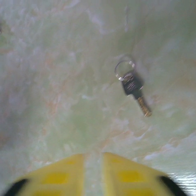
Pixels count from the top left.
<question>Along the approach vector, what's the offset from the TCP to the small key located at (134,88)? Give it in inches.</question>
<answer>3.9 in.</answer>
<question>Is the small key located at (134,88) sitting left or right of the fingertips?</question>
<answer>Right.</answer>
